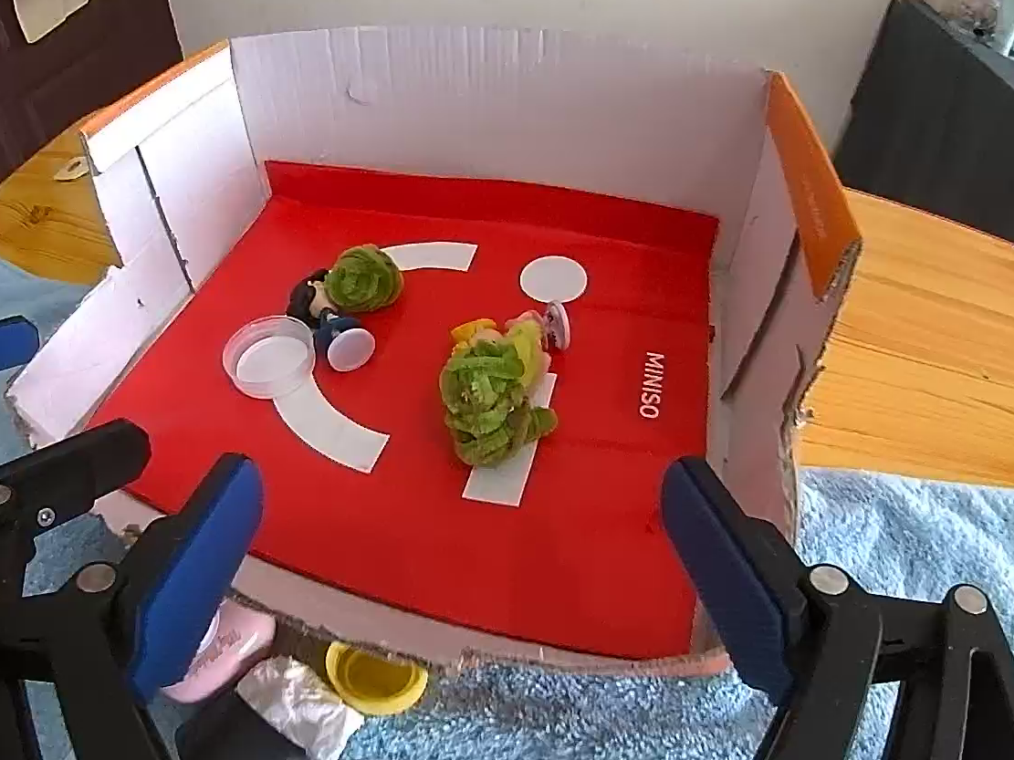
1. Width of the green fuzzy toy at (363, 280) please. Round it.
About 3 centimeters
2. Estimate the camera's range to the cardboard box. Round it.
About 23 centimeters
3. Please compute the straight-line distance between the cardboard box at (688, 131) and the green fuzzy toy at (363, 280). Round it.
About 16 centimeters
